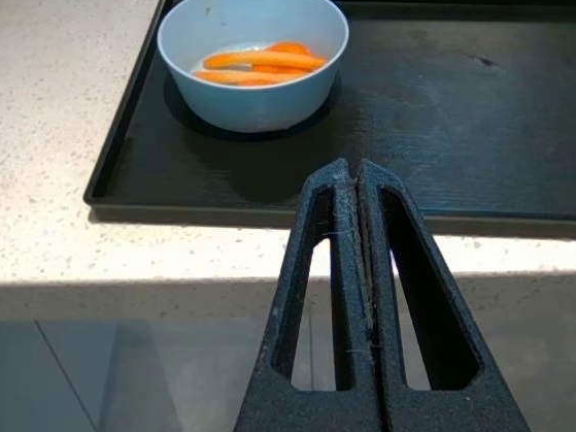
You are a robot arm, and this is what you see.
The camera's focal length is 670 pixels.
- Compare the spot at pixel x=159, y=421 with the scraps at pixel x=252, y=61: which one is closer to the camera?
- the scraps at pixel x=252, y=61
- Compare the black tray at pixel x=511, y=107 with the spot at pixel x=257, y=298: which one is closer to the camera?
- the spot at pixel x=257, y=298
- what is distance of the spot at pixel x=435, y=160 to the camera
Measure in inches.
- 16.2 inches
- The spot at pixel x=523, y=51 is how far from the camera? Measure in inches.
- 19.3 inches
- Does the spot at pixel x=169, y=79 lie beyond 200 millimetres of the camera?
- yes
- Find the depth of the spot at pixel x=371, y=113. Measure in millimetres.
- 446 millimetres
